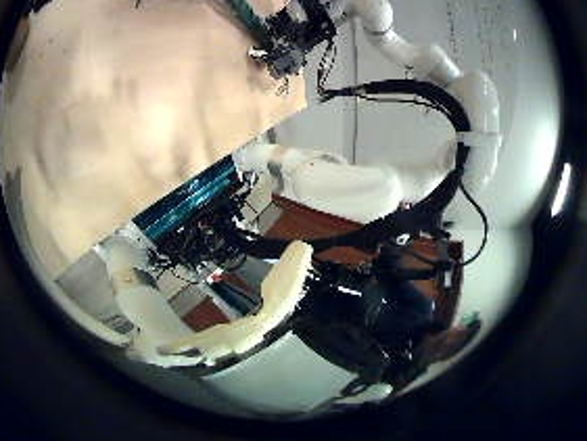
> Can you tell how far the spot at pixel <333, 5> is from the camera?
Roughly 112 millimetres
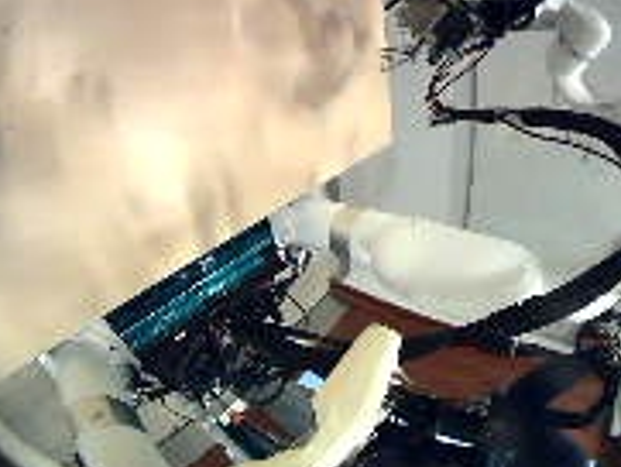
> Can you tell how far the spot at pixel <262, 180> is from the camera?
Roughly 414 millimetres
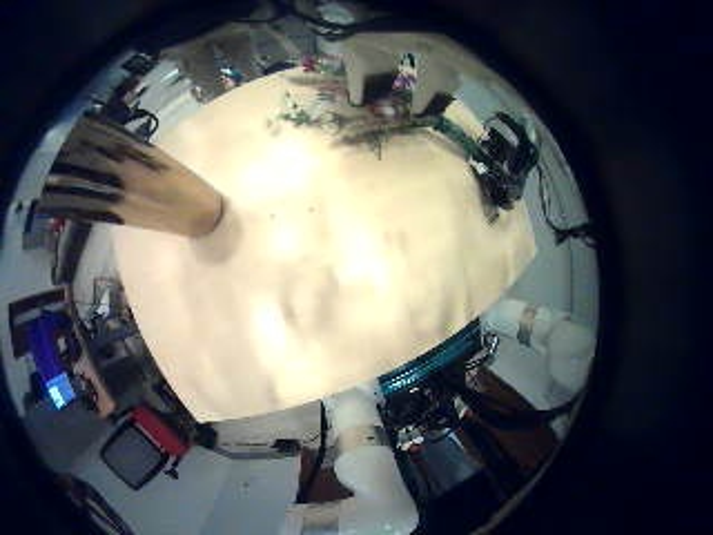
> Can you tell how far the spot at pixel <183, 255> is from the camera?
Roughly 291 millimetres
